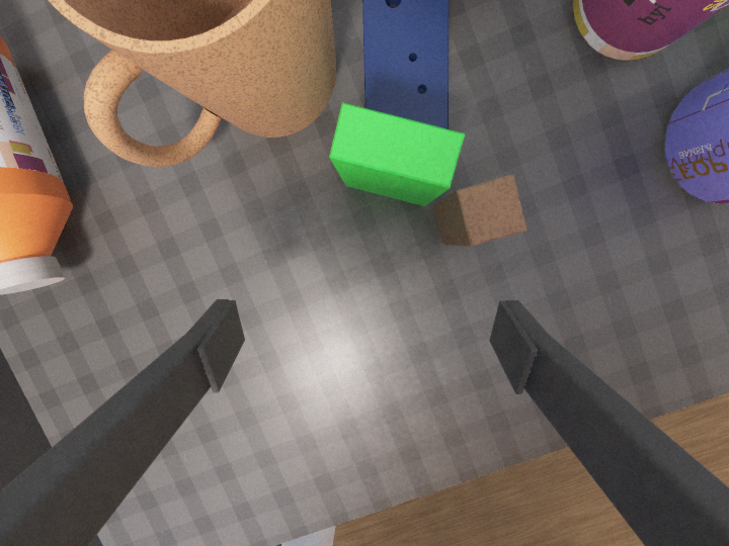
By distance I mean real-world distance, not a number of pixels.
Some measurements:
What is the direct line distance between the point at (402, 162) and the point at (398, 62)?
9 centimeters

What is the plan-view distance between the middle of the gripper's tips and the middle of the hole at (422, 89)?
12 centimeters

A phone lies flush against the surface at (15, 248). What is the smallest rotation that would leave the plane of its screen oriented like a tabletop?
59°

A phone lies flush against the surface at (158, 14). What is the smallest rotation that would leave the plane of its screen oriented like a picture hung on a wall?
4°

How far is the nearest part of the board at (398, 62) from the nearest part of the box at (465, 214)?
4 centimeters

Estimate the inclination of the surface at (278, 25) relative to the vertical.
2°

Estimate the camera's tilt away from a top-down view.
6°

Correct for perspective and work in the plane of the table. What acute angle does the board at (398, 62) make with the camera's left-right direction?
89°

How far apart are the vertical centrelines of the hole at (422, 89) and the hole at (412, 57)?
2 centimeters

